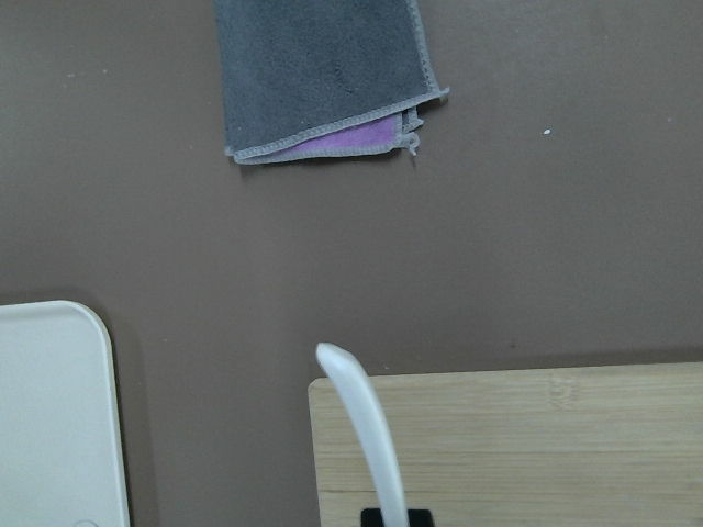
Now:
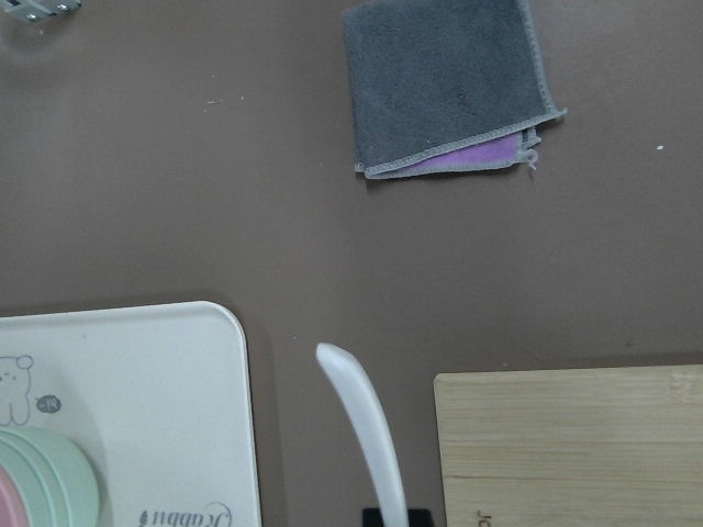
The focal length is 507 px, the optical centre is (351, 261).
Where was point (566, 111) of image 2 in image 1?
[448, 90]
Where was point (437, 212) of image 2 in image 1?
[315, 201]
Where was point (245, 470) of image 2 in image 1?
[113, 485]
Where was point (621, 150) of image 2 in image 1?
[506, 135]
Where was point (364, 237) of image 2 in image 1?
[237, 229]
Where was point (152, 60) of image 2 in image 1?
[4, 26]
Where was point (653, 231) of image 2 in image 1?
[538, 223]
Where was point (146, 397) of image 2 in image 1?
[6, 406]
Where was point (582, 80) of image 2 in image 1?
[467, 56]
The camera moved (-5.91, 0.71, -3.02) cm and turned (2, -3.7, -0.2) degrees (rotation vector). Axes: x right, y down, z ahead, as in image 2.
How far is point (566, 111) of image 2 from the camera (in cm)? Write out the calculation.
In image 1: (448, 90)
Lens distortion: small
Without the rotation = (448, 90) rotated by (-2, 3.7, 0.2) degrees = (482, 108)
Disparity in x = 482 − 566 = -84 px
Pixels from centre = 482 − 351 = 131 px
Depth = (focal length × move right − pixels from centre × move ahead) ÷ disparity = (507 × (-5.91) − 131 × (-3.02)) ÷ (-84) = (-2996.37 − (-395.62)) ÷ (-84) = -2600.75 ÷ (-84) = 31.0 cm
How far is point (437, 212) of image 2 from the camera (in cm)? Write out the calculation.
In image 1: (315, 201)
Lens distortion: small
Without the rotation = (315, 201) rotated by (-2, 3.7, 0.2) degrees = (348, 219)
Disparity in x = 348 − 437 = -89 px
Pixels from centre = 348 − 351 = -3 px
Depth = (focal length × move right − pixels from centre × move ahead) ÷ disparity = (507 × (-5.91) − (-3) × (-3.02)) ÷ (-89) = (-2996.37 − 9.06) ÷ (-89) = -3005.43 ÷ (-89) = 33.8 cm
